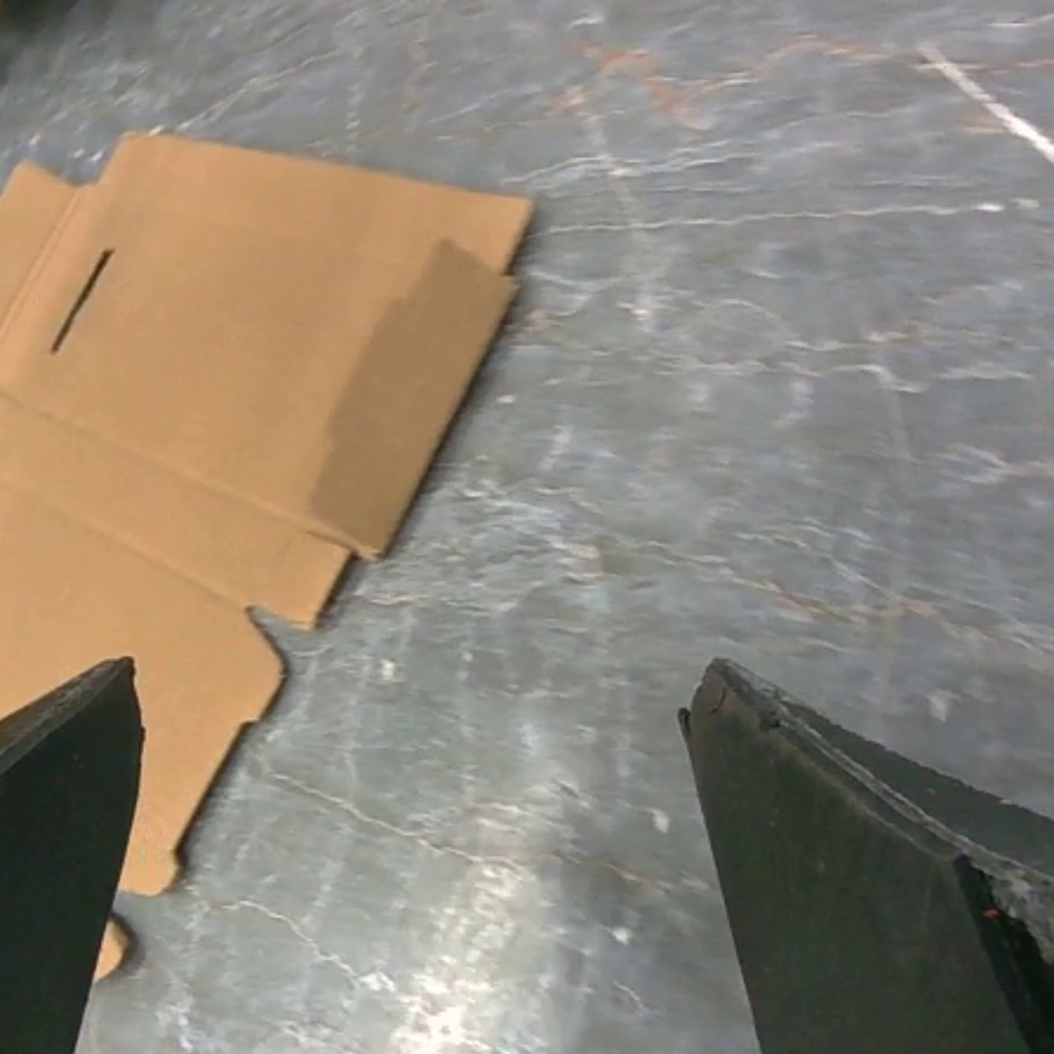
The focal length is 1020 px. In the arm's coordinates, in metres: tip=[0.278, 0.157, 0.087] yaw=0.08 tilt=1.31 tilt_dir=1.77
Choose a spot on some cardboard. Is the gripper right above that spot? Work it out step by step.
Cardboard: at (224, 307)
Going straight down, the gripper lands at: (567, 781)
Offset right in the picture ≈ -0.099 m
Offset up in the picture ≈ 0.151 m
Picture right, in the arm's axes = (cos(yaw), sin(yaw)) = (cos(0.08), sin(0.08)) = (0.997, 0.080)
Picture up, in the arm's axes = (-sin(yaw), cos(yaw)) = (-0.080, 0.997)
Move = offset right × picture right + offset up × picture up = -0.099 × (0.997, 0.080) + 0.151 × (-0.080, 0.997) = (-0.111, 0.143) m
New position = tip + move = (0.278, 0.157) + (-0.111, 0.143) = (0.167, 0.300) m
Length of the move = √((-0.111)² + 0.143²) = 0.181 m
Lined up (within 0.02 m)? 0.181 ≥ 0.02, so no
